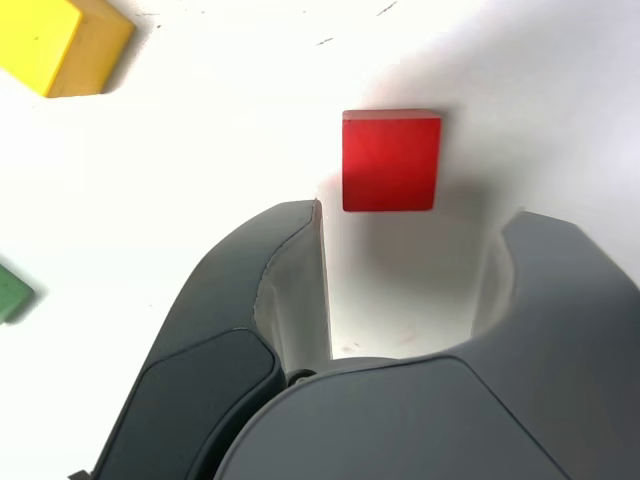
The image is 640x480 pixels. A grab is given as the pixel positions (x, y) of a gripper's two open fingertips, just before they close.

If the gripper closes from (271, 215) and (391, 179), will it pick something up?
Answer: No

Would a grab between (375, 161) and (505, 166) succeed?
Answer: No

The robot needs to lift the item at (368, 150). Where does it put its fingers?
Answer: [[318, 153], [449, 152]]

